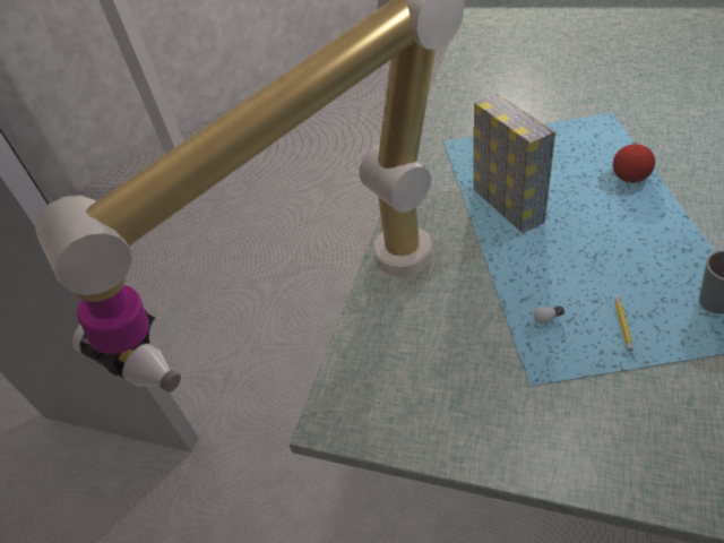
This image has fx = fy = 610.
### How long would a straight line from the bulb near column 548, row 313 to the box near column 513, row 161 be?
28.7 centimetres

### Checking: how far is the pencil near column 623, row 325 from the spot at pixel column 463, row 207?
40.7 centimetres

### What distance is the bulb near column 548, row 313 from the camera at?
101.4 centimetres

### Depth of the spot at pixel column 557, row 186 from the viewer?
126.9 centimetres

